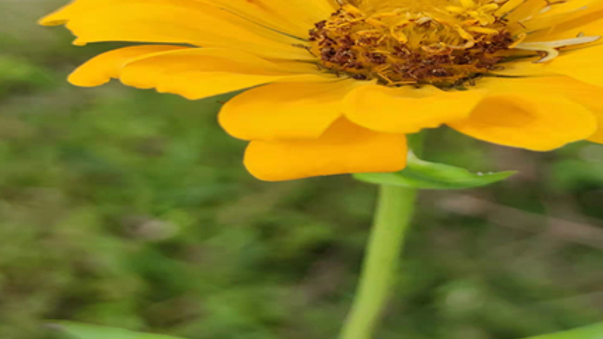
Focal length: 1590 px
Could you estimate how far the flower petal @ (x=165, y=24) is from the camera?
A: 12.3 cm B: 6.7 cm C: 3.7 cm
Answer: A
Need depth of point (x=453, y=2) from the camera.
A: 6.7 cm B: 19.2 cm C: 13.5 cm D: 9.5 cm
Answer: C
Distance of the flower disc florets from the lens?
A: 13.1 cm B: 19.8 cm C: 8.7 cm D: 5.8 cm
Answer: A
